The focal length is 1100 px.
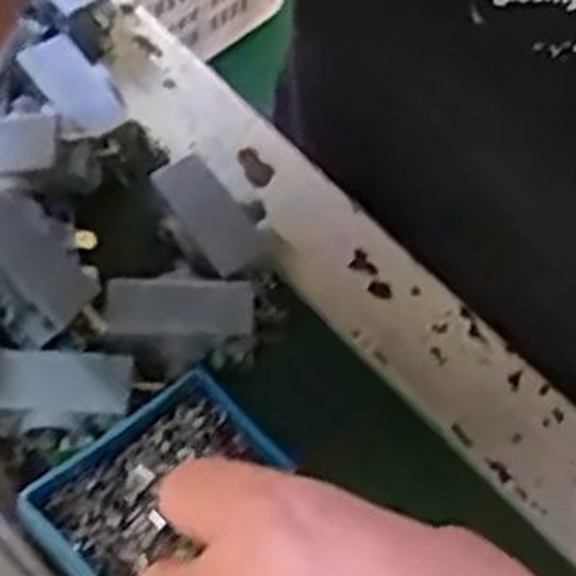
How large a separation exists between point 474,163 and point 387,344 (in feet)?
0.225

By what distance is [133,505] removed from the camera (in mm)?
323

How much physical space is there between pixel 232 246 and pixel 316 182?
44 mm

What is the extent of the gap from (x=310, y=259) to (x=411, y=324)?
40 mm

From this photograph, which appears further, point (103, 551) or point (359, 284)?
point (359, 284)

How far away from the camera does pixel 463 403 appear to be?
35.7 cm

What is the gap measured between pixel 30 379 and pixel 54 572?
61mm

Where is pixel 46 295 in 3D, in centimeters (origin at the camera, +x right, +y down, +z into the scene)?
(-7.1, 0.2, 32.0)

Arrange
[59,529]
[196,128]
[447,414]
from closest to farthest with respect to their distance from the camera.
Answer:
[59,529]
[447,414]
[196,128]

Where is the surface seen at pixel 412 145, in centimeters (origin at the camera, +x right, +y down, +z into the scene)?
(4.2, -4.8, 38.1)

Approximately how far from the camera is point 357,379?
376mm

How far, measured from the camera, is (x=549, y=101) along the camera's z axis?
0.367m

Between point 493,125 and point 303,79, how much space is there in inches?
2.54

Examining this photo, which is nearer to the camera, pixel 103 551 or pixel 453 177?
pixel 103 551

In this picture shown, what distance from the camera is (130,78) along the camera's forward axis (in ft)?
1.350

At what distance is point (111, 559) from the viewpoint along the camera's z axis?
0.315m

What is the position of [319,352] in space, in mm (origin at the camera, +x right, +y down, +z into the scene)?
(11, 22, 372)

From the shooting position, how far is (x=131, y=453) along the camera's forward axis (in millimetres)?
328

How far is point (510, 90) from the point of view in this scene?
0.370 m

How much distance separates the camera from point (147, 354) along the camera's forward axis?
13.45 inches

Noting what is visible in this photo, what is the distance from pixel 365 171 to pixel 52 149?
10.8 centimetres

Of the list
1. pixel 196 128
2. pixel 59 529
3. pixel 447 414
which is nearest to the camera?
pixel 59 529

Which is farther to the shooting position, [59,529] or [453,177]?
[453,177]
